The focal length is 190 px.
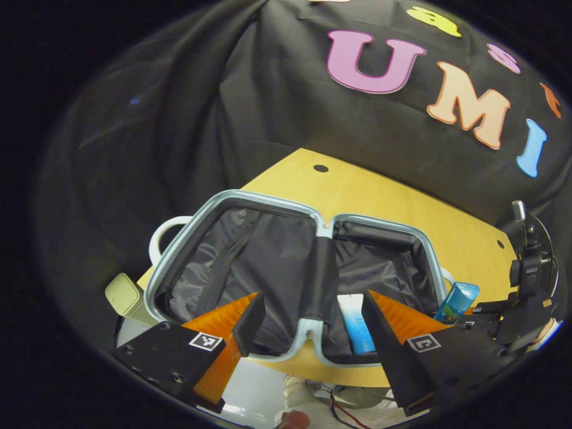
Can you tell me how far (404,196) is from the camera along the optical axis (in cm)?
56.4

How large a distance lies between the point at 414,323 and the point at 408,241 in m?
0.33

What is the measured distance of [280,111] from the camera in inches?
25.87

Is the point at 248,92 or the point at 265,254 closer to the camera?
the point at 265,254

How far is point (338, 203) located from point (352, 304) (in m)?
0.31

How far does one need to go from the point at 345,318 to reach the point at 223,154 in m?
0.86

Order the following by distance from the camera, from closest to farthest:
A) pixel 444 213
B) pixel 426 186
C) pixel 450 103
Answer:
pixel 450 103
pixel 444 213
pixel 426 186

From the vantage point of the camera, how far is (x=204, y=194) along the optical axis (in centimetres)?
84.8

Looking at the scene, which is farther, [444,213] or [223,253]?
[444,213]

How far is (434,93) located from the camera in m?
0.34

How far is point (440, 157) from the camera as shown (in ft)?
1.56

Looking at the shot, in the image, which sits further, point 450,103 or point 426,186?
point 426,186

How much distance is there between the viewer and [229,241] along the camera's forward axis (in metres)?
0.31

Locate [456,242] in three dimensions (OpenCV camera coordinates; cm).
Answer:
(50.9, 9.6, 40.1)

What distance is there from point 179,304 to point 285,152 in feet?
2.50

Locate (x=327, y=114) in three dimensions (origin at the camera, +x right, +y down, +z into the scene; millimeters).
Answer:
(134, -412, 591)

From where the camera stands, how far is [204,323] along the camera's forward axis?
0.282 feet

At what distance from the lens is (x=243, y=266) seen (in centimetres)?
27.1

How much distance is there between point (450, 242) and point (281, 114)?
79.5 cm

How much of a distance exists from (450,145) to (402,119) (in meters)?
0.20

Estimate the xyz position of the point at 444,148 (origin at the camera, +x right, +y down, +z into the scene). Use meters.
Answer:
(0.528, -0.267, 0.445)

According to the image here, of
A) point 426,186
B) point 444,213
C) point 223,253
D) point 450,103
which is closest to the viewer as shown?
point 223,253

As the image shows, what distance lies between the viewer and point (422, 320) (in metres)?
0.07
